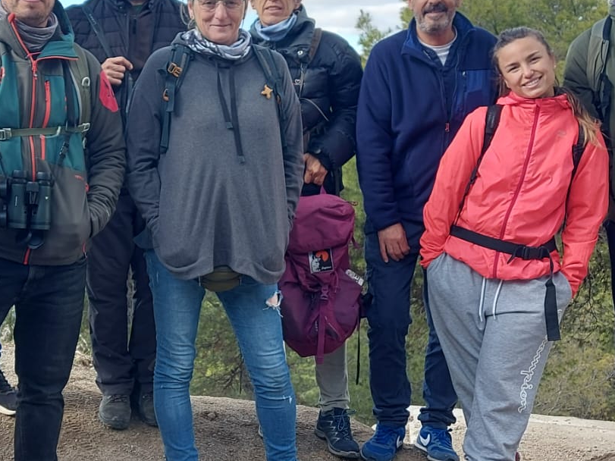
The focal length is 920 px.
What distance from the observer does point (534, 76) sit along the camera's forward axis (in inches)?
150

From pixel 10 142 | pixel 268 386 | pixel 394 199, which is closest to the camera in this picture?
pixel 10 142

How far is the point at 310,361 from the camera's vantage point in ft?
52.4

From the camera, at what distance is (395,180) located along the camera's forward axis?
430 centimetres

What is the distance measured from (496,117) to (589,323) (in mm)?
12295

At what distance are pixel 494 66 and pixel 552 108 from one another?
464mm

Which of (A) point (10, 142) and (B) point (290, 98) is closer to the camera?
(A) point (10, 142)

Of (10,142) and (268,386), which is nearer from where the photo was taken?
(10,142)

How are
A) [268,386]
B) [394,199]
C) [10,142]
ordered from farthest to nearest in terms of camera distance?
[394,199]
[268,386]
[10,142]

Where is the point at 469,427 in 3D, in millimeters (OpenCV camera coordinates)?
(682, 843, 4092)

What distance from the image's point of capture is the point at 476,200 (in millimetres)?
3864

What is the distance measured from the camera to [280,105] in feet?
11.9

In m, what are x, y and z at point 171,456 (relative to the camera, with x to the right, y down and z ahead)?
(-0.54, 0.90, 3.63)

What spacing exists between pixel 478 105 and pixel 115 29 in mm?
1656

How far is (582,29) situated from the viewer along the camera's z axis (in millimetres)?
16887

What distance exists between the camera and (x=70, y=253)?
314 centimetres

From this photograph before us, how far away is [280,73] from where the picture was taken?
3659mm

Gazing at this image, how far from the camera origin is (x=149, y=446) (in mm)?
4500

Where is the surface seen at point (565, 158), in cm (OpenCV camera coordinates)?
(100, -29, 379)

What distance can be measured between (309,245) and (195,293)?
30.6 inches

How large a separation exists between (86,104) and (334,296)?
1.54 m

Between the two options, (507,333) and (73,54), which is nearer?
(73,54)

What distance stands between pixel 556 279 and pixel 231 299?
4.29 ft
